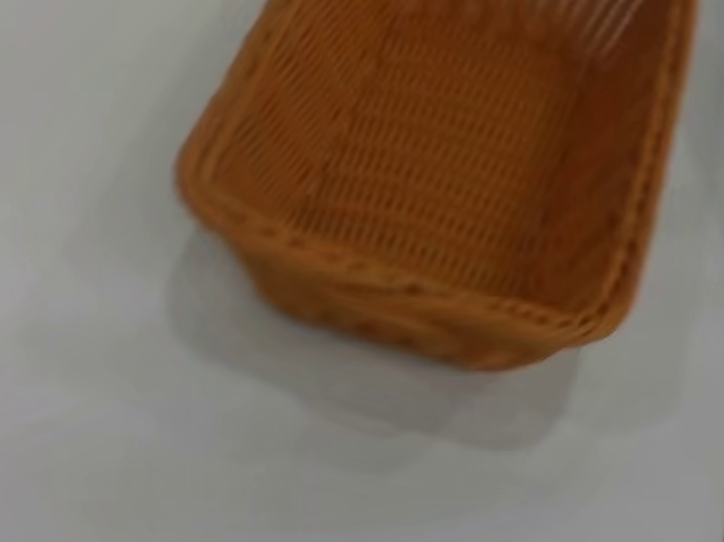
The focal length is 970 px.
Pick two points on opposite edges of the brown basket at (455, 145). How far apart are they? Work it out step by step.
True size ≈ 20.1 cm
Edges: (240, 50), (665, 167)
Size in the image = sqrt((665 - 240)^2 + (167 - 50)^2) = 441 px
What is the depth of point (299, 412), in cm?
44.9
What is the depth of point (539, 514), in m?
0.441
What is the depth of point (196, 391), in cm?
44.7
